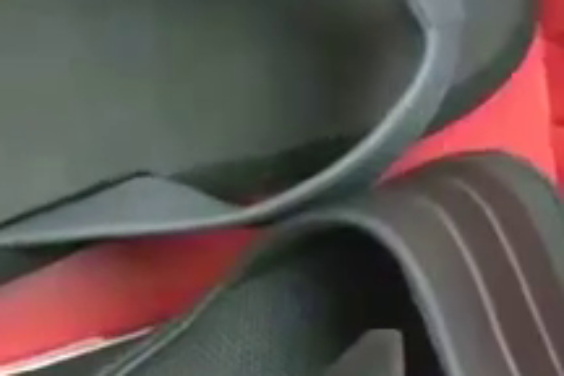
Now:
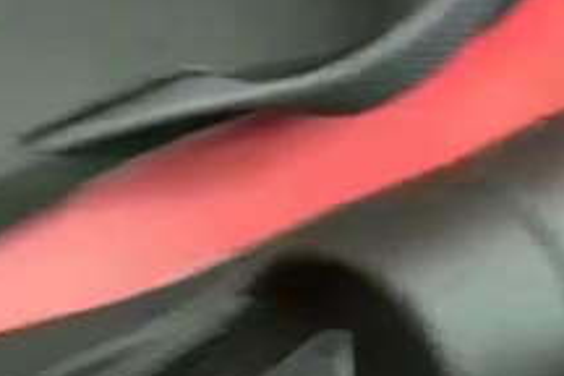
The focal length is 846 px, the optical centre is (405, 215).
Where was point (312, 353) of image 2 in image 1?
on the gripper
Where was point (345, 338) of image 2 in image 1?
on the gripper
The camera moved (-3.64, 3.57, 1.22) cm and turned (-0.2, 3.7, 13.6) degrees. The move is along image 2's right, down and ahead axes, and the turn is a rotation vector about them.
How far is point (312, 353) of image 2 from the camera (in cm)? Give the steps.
In image 1: it moves with the camera, so can't triangulate
Depth ≈ 9.5 cm
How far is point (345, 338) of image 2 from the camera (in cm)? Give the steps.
In image 1: it moves with the camera, so can't triangulate
Depth ≈ 10.2 cm
